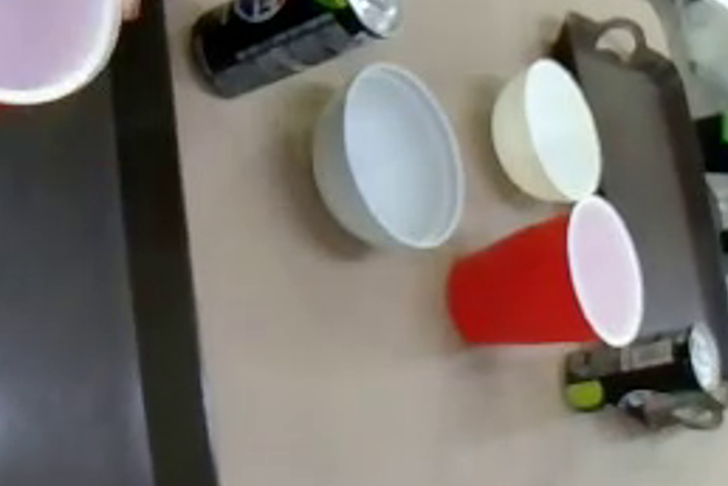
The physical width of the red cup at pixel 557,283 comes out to 8 centimetres.
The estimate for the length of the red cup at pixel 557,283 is 13 centimetres.
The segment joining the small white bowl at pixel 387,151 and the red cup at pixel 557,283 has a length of 13 centimetres.
